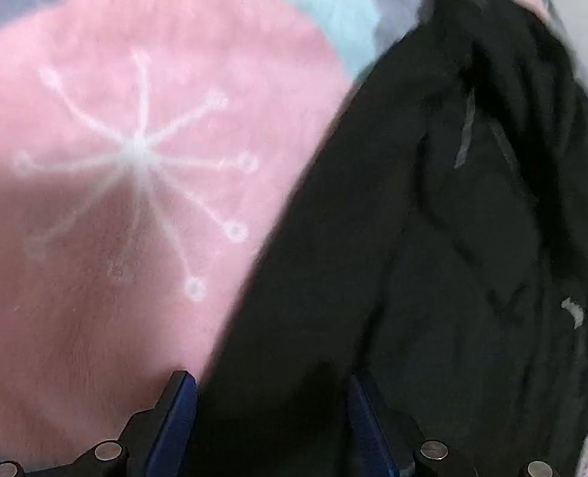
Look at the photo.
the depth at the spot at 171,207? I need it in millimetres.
124
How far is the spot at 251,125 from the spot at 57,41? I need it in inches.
3.6
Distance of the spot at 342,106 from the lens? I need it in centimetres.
18.1
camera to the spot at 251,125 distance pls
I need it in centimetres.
15.0
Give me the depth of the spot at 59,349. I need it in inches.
3.7
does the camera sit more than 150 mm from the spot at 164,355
no
